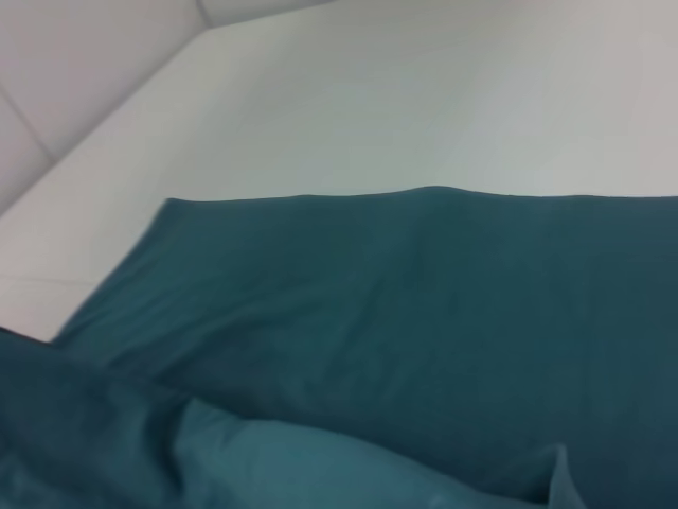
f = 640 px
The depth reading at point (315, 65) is eighty-five centimetres.
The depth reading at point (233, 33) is one hundred ten centimetres.
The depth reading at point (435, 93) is sixty-six centimetres.
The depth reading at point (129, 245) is sixty-seven centimetres.
